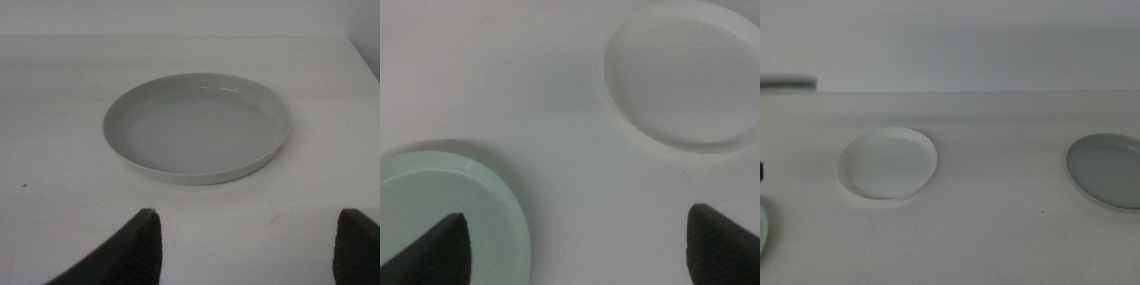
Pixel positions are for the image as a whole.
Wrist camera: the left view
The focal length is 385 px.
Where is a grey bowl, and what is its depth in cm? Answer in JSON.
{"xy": [198, 124], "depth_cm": 41.1}
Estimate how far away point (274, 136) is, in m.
0.396
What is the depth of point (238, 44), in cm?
59.7
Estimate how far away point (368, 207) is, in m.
0.320
